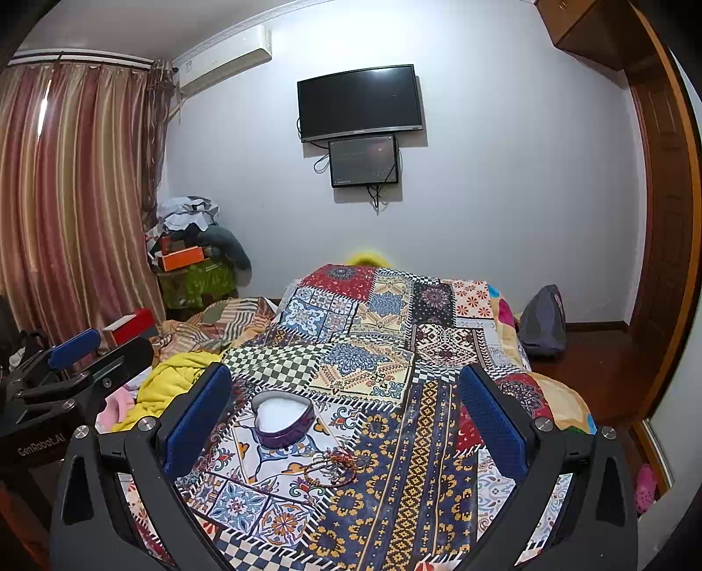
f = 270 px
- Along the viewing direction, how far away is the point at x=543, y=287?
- 141.2cm.
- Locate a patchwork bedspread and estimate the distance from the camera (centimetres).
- x=417, y=439, 35.1cm
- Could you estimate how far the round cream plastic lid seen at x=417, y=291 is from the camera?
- I can't see the round cream plastic lid here.
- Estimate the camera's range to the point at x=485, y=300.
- 82.0cm.
